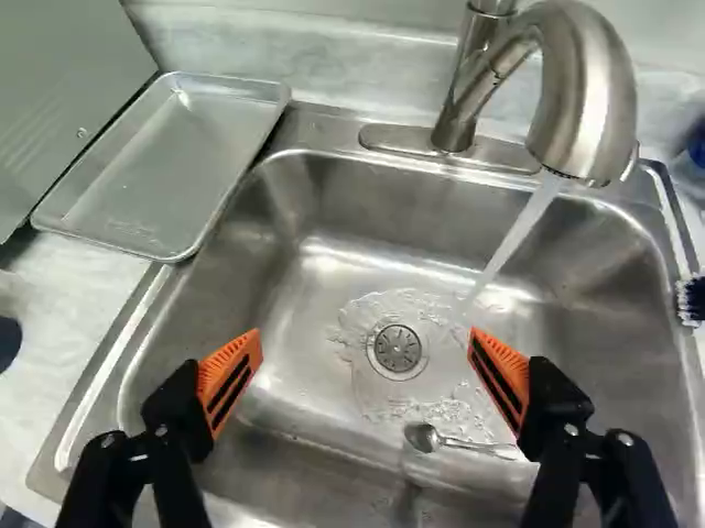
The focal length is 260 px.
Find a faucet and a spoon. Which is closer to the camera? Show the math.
Faucet: pixel (581, 138), depth ≈ 13.0 cm
Spoon: pixel (422, 435), depth ≈ 40.7 cm
Compare the depths: 13.0 < 40.7
Closer: faucet
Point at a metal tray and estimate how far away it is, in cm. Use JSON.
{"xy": [148, 191], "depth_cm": 35.1}
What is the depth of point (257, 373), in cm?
44.7
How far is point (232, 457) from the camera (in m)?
0.385
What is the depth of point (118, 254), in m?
0.321
